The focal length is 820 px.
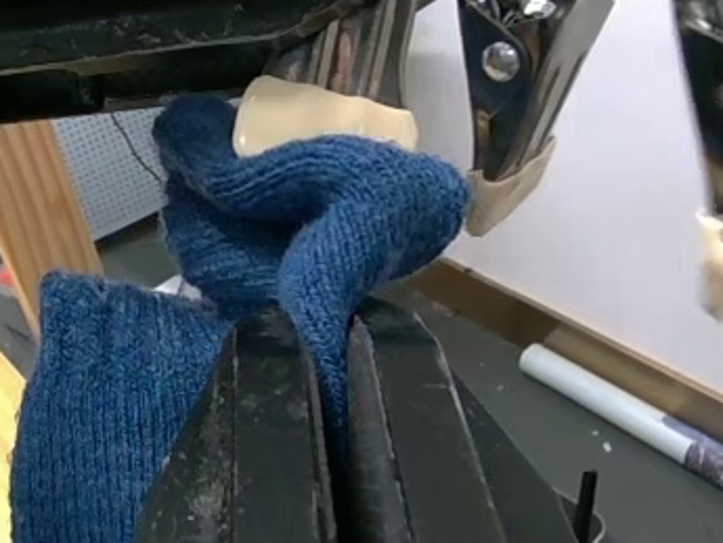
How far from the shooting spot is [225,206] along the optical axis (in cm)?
10.4

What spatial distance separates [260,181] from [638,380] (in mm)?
1134

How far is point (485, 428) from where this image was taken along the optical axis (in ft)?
0.246

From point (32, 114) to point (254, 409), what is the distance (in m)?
0.055

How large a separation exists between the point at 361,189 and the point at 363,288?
1.2cm

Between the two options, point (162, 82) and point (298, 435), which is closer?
point (298, 435)

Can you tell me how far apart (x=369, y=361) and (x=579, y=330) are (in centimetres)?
116.1

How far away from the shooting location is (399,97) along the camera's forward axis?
0.334ft

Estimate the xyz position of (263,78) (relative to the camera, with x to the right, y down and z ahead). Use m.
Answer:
(-0.012, -0.023, 0.100)

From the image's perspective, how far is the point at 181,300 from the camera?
0.113 metres

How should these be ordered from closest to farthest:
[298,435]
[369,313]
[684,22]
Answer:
[298,435] < [369,313] < [684,22]

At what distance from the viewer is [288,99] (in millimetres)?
99

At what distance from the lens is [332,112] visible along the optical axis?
98 millimetres

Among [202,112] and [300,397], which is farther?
[202,112]

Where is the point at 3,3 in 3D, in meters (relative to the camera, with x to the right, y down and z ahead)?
(-0.038, -0.029, 0.083)

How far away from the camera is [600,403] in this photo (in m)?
1.174

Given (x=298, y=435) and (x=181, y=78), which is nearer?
(x=298, y=435)

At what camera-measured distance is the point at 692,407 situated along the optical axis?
3.614 ft

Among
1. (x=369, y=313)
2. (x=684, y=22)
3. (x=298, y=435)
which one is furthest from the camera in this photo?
(x=684, y=22)

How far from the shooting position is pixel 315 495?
65 mm

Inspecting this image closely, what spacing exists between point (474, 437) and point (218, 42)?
0.166 feet

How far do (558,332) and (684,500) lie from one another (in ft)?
0.933

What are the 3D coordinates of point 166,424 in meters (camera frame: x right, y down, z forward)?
(-0.024, 0.019, 0.101)
